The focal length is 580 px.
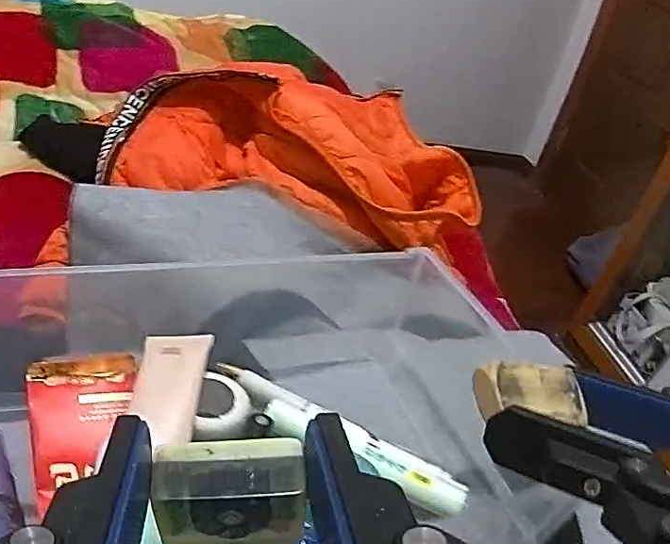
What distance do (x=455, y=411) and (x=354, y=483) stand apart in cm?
22.2

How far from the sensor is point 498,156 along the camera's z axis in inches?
98.91

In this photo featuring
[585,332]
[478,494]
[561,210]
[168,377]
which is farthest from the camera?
[561,210]

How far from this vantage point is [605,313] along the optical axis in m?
1.530

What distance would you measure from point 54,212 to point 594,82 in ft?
7.349

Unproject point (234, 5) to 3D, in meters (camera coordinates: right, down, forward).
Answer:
(-0.280, -0.818, 1.620)

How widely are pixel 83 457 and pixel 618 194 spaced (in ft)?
7.438

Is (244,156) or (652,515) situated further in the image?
(244,156)

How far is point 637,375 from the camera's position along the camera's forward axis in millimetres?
1407

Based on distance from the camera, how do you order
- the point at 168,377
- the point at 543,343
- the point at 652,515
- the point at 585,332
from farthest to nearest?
the point at 585,332 > the point at 543,343 > the point at 168,377 > the point at 652,515

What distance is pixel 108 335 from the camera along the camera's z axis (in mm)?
261

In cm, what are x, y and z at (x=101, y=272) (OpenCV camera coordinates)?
(-10.3, 0.0, 24.3)

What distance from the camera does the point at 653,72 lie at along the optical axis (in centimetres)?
186.7

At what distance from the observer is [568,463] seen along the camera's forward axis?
0.459 ft

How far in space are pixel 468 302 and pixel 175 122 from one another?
13.56 inches

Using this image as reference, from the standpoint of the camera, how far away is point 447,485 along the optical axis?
0.267 meters

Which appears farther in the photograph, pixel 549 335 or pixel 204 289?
pixel 549 335

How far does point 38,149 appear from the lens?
564 millimetres

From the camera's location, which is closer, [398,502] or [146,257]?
[398,502]

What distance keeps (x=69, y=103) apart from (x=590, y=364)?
144.1cm

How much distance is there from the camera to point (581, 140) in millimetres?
2237

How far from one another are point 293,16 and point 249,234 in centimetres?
151.5

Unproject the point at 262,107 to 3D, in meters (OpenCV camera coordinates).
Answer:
(-0.063, -0.152, 0.516)
